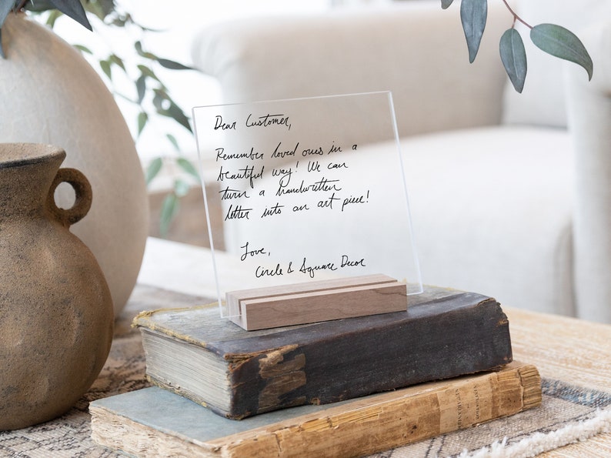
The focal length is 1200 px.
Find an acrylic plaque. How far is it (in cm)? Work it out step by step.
Pixel: (307, 192)
Edges: (196, 135), (413, 245)
Size in the image = sqrt((413 - 196)^2 + (245 - 135)^2) = 243 px
Actual size: about 18.2 cm
Depth = focal length * actual size / size in the image = 1200 * 18.2 / 243 = 89.9 cm
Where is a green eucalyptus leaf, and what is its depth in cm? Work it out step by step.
Pixel: (514, 58)
Edges: (509, 28), (519, 91)
Size in the image = sqrt((519 - 509)^2 + (91 - 28)^2) = 64 px
Actual size: about 4.4 cm
Depth = focal length * actual size / size in the image = 1200 * 4.4 / 64 = 82.5 cm
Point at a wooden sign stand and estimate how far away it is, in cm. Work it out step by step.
Pixel: (315, 302)
Edges: (229, 311), (406, 292)
Size in the image = sqrt((406 - 229)^2 + (311 - 292)^2) = 178 px
Actual size: about 12.7 cm
Depth = focal length * actual size / size in the image = 1200 * 12.7 / 178 = 85.6 cm
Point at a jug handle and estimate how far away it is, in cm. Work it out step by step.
Pixel: (79, 196)
Edges: (68, 226), (74, 168)
Size in the image = sqrt((74 - 68)^2 + (226 - 168)^2) = 58 px
Actual size: about 4.5 cm
Depth = focal length * actual size / size in the image = 1200 * 4.5 / 58 = 93.1 cm
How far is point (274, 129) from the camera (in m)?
0.89
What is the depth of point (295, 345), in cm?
80.9
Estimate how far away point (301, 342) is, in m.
0.81
